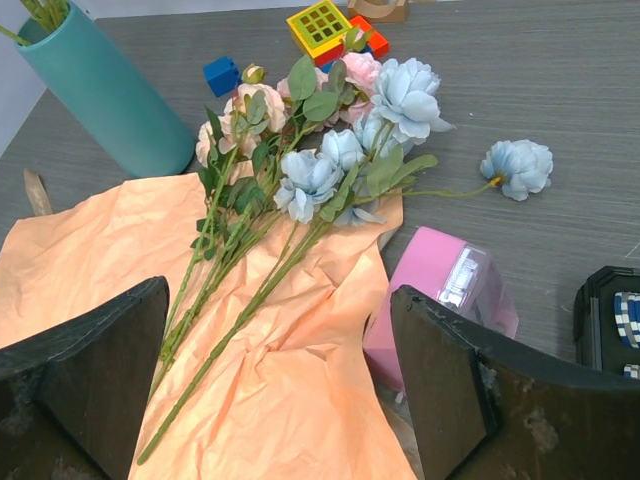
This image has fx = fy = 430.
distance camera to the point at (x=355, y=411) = 33 centimeters
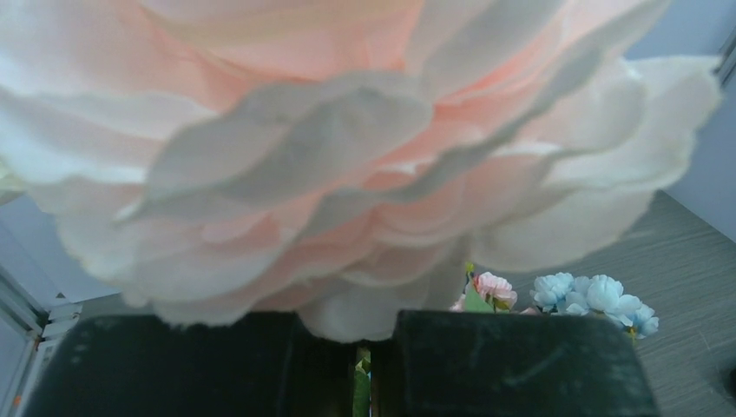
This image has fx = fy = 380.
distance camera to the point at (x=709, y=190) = 73 centimeters
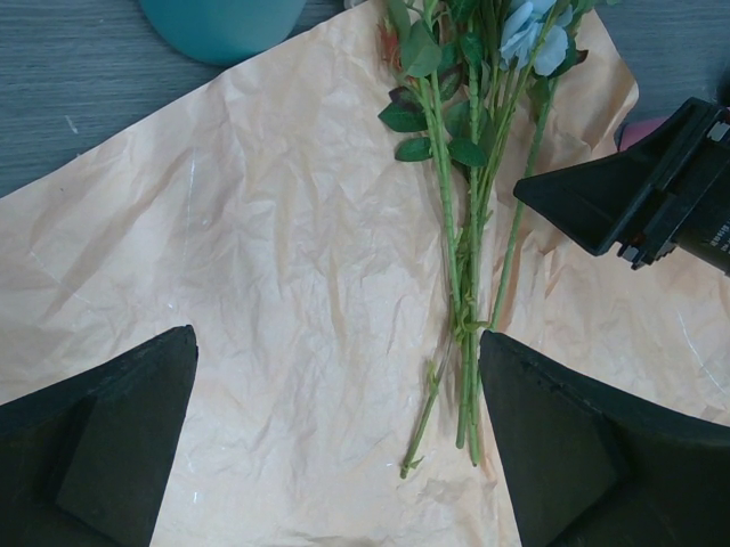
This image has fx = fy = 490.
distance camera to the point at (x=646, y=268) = 44 centimeters
